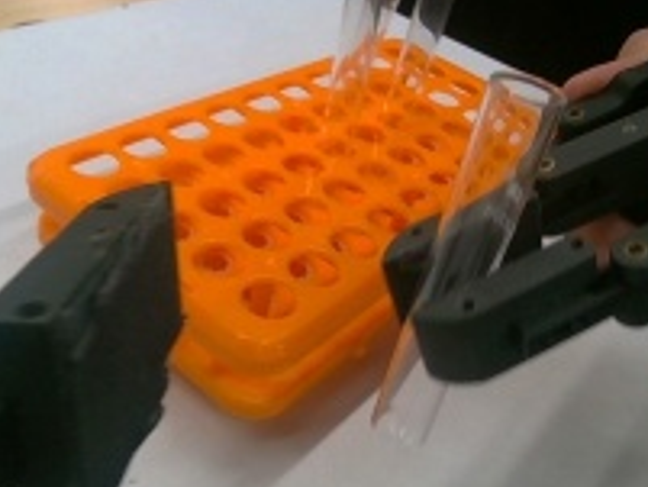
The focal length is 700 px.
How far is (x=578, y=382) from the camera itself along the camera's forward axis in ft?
0.95

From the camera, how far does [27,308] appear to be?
7.2 cm

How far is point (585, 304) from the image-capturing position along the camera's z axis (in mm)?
141

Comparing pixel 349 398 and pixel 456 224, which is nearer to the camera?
pixel 456 224

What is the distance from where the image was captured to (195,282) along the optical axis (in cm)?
22.3

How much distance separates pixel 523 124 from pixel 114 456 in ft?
0.30

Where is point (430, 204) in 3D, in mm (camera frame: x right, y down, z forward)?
(43, -16, 282)

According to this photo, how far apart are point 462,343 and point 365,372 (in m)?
0.14

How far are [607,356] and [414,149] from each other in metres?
0.12

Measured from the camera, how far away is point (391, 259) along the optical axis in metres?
0.15

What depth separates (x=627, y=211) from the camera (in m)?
0.17

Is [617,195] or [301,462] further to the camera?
[301,462]

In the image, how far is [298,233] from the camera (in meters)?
0.25

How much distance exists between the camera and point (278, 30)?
0.50m

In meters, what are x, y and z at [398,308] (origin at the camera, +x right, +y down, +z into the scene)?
(0.017, 0.015, 0.161)

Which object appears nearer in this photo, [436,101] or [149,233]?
[149,233]

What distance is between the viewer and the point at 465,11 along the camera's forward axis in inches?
47.23

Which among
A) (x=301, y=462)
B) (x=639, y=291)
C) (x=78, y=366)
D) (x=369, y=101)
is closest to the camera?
(x=78, y=366)

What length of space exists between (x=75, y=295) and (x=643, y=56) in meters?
0.18

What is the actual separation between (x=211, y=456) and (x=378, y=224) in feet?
0.34

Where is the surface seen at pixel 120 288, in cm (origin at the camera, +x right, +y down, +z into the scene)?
(-2.3, 0.5, 8.0)

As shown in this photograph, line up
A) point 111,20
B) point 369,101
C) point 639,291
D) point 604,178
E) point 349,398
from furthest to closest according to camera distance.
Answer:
point 111,20 > point 369,101 > point 349,398 > point 604,178 > point 639,291
